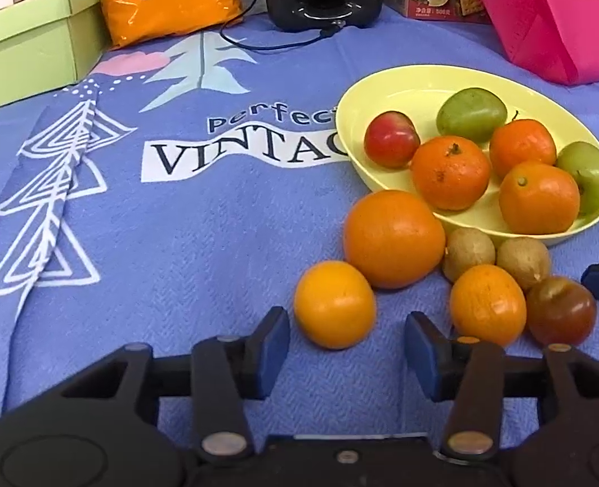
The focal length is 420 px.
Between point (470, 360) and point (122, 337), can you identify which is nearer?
point (470, 360)

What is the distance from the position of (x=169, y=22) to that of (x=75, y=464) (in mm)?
447

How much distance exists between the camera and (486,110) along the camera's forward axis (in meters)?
0.24

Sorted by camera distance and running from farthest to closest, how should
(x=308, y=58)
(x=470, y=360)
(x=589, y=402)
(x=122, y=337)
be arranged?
(x=308, y=58), (x=122, y=337), (x=470, y=360), (x=589, y=402)

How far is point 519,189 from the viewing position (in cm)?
19.0

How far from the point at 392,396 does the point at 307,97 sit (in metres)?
0.23

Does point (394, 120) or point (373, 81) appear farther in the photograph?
point (373, 81)

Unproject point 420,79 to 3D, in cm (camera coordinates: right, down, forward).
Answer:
(9.5, -13.1, 30.9)

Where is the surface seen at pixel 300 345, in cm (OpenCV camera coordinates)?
(0.0, 4.2, 17.1)

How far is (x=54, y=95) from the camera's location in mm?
323

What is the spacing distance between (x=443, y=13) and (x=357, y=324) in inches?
17.00

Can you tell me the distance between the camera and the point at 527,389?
8.6 cm

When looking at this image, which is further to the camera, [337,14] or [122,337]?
[337,14]

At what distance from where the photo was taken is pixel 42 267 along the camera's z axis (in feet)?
0.65

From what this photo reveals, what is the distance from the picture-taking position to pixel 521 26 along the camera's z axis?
0.34 meters

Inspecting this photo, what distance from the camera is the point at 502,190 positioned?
0.665 feet

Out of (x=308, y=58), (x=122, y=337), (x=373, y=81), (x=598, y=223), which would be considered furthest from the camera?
(x=308, y=58)

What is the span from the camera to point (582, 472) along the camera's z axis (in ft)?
0.15

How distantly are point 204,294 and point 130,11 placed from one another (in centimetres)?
34.8

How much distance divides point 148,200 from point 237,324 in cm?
9.9

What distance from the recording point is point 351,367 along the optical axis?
0.16 metres

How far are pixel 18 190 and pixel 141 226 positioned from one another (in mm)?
113

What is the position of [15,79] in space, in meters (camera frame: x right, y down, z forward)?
(-0.288, -0.155, 0.325)
